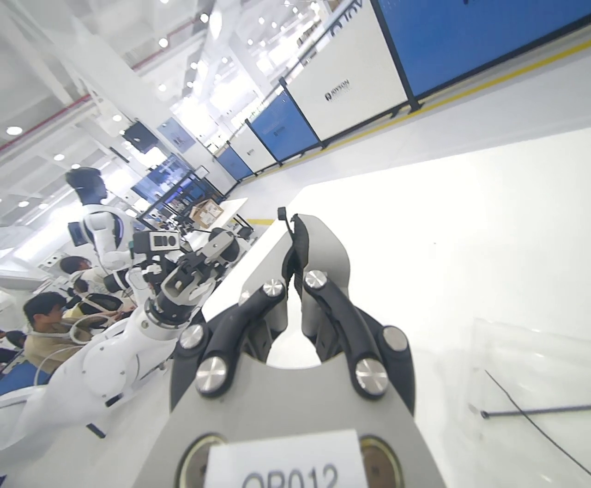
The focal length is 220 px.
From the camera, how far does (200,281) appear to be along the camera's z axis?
1.093ft

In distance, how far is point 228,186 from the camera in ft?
15.321

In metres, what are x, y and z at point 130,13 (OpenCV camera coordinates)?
(-3.321, -4.353, 4.006)

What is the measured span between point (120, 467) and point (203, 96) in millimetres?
6822

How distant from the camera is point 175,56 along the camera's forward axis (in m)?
4.991

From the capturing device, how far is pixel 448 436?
0.588 ft

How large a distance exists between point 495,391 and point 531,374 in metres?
0.031

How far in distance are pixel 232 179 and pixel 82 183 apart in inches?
138.01

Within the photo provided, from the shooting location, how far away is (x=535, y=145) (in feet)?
1.026

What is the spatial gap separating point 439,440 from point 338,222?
387mm

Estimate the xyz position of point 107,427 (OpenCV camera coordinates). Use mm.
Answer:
(-1809, 1822, 1912)

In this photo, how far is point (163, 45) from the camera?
15.473ft

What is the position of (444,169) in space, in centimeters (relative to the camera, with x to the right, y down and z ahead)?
(28.2, -12.4, 40.1)

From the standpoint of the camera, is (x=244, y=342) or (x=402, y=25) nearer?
(x=244, y=342)

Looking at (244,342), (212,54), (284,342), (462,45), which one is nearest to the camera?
(244,342)

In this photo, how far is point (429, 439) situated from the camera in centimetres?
18.4

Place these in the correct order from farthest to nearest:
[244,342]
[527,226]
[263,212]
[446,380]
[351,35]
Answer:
[263,212] → [351,35] → [527,226] → [446,380] → [244,342]

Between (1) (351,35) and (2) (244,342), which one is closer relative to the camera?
(2) (244,342)

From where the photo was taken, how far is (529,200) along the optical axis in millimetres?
265

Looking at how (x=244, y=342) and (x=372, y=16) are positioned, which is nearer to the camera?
(x=244, y=342)

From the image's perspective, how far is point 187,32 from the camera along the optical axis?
493.9cm

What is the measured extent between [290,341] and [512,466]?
266mm

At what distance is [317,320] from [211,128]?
22.711ft
